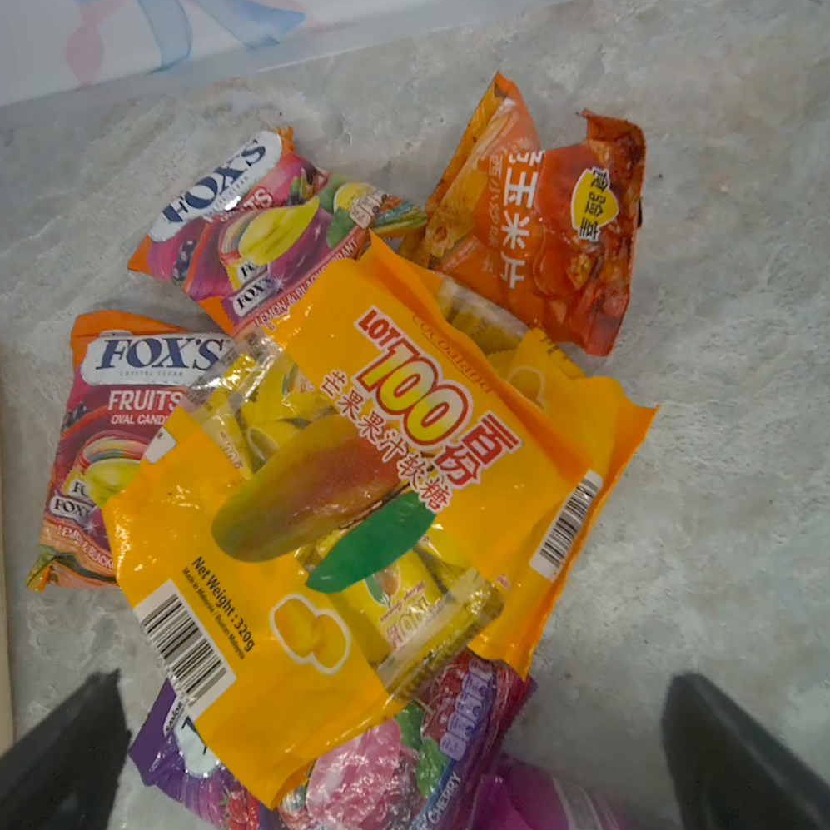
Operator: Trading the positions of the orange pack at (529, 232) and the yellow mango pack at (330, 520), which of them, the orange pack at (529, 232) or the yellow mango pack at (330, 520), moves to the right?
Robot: the yellow mango pack
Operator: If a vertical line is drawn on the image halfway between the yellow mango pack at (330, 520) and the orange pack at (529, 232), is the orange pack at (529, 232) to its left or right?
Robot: right
